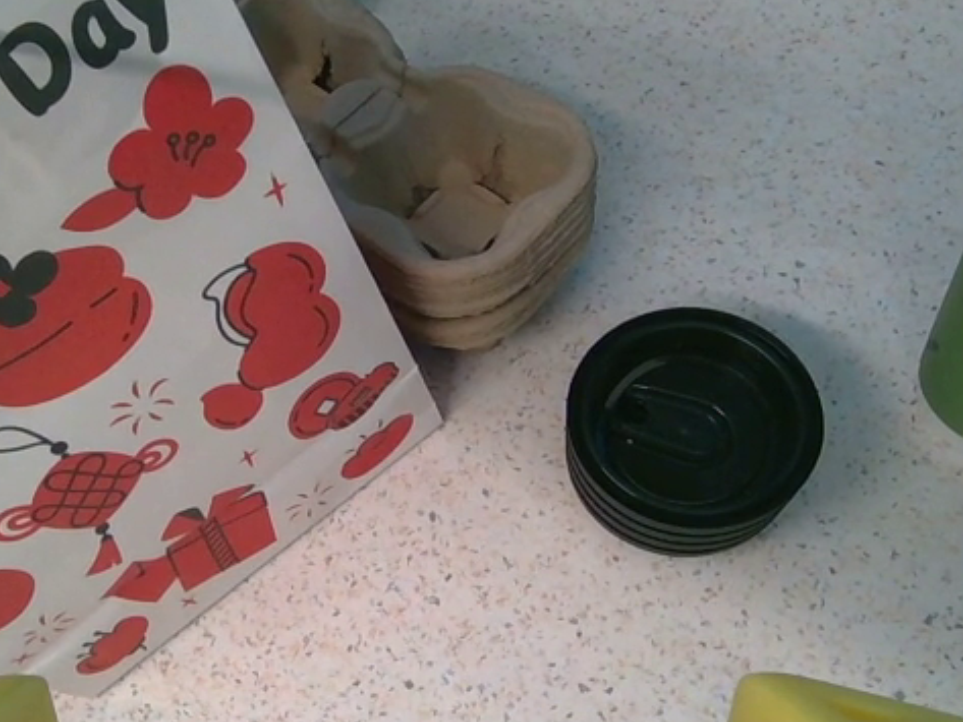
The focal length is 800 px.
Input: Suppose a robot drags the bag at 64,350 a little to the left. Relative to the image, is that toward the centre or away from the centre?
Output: away from the centre
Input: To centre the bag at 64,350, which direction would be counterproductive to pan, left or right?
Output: right
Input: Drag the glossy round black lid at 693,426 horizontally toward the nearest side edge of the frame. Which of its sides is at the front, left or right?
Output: right
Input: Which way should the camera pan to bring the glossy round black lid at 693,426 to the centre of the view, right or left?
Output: right
